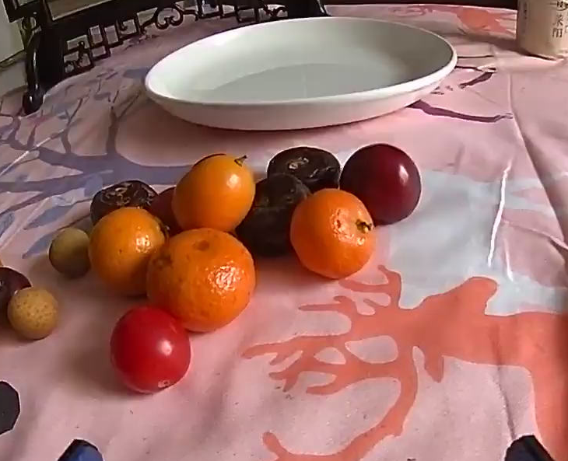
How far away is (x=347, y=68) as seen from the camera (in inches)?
16.56

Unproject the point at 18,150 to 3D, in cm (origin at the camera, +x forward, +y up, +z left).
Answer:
(41.9, 8.8, 26.1)

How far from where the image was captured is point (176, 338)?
167 mm

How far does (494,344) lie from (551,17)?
0.415 meters

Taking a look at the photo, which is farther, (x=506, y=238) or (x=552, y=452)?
(x=506, y=238)

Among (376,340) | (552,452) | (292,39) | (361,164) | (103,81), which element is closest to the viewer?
(552,452)

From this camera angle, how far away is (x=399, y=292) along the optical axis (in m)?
0.197

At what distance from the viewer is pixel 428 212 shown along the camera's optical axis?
239mm

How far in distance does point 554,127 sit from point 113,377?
321mm

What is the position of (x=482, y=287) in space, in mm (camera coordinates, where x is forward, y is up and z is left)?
(192, -23, -85)

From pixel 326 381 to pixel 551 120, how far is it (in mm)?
271

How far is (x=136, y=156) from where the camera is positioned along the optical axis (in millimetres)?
335

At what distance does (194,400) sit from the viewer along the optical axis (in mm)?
167

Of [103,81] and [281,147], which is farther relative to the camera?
[103,81]

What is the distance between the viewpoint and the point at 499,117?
31.9cm

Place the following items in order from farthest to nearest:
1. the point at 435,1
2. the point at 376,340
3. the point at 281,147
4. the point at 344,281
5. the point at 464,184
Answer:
the point at 435,1 > the point at 281,147 > the point at 464,184 > the point at 344,281 > the point at 376,340

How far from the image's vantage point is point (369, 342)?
17.8 centimetres

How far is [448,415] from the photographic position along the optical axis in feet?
0.480

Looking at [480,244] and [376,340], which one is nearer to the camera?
[376,340]

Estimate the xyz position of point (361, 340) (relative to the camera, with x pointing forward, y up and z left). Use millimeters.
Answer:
(179, -42, -30)

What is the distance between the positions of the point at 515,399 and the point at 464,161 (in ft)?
0.550

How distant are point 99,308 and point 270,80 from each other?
27.2 cm

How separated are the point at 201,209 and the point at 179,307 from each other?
4.8 centimetres
